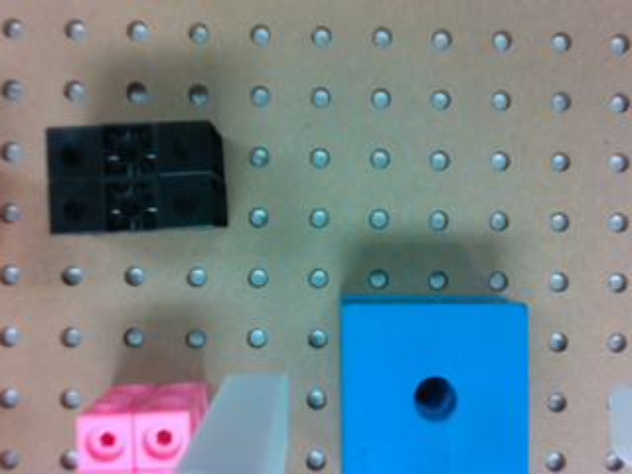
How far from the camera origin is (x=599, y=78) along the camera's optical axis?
9.81 inches

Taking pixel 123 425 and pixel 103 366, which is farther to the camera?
pixel 103 366

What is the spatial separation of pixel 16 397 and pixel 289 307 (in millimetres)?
114

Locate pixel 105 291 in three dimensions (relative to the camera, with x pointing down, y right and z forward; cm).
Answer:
(2.2, -8.5, 24.3)

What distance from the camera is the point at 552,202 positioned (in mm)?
248

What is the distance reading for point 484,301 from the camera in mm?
226

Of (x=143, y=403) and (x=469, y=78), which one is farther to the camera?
(x=469, y=78)

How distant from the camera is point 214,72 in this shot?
0.803ft

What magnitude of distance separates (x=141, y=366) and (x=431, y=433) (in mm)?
116

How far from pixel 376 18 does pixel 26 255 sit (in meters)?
0.169

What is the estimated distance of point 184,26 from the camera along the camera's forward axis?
0.245 metres

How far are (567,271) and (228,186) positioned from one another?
14.2cm

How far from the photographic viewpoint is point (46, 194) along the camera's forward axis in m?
0.243

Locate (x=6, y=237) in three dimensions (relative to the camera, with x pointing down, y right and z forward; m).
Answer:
(0.001, -0.123, 0.243)

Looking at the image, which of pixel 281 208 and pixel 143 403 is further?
pixel 281 208

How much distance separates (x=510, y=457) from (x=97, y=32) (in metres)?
0.225

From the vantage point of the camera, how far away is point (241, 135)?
245 millimetres

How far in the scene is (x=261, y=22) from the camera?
0.805 ft

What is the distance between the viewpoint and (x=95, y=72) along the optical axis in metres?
0.244

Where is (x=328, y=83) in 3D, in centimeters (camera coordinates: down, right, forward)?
(-6.2, 0.4, 24.6)

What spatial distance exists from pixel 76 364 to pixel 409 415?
0.434ft
